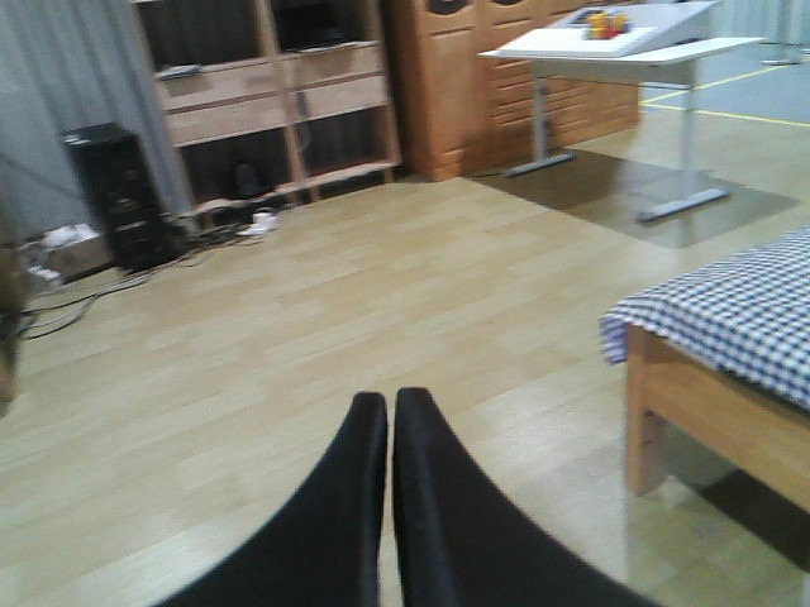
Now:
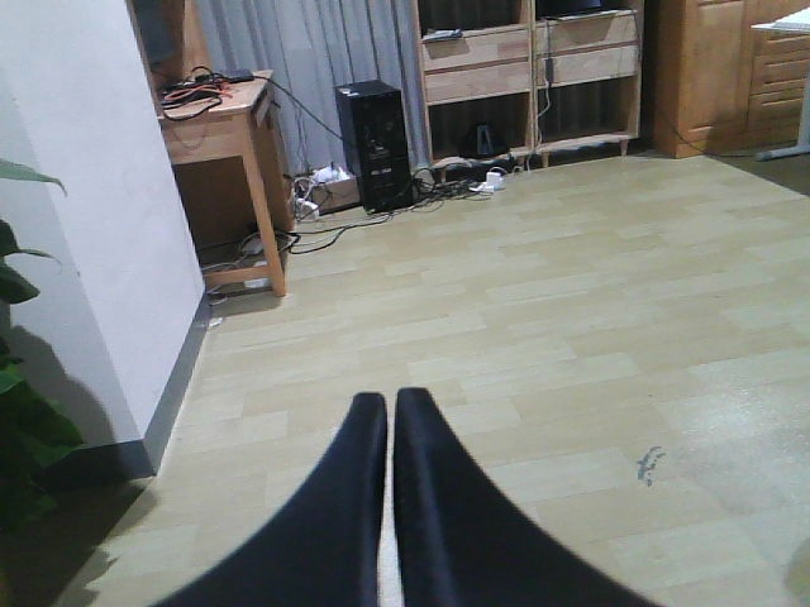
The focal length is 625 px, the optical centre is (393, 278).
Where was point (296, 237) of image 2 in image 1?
[31, 316]
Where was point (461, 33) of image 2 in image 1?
[200, 68]
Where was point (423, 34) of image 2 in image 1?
[158, 71]
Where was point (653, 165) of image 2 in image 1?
[417, 190]
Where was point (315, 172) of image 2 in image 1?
[49, 234]
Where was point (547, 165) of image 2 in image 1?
[317, 199]
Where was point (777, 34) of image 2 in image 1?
[502, 60]
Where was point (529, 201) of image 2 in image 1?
[302, 240]
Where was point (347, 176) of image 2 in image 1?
[91, 234]
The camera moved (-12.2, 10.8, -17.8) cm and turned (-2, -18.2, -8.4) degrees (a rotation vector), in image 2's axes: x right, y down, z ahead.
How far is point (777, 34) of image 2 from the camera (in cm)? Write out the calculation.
Match in image 1: (502, 60)
Lens distortion: small
Corrected for the turn = (502, 60) rotated by (2, 18.2, 8.4) degrees = (768, 42)
Parallax in x = 768 - 777 = -9 px, too small to triangulate
Estimated depth ~ 316.3 cm
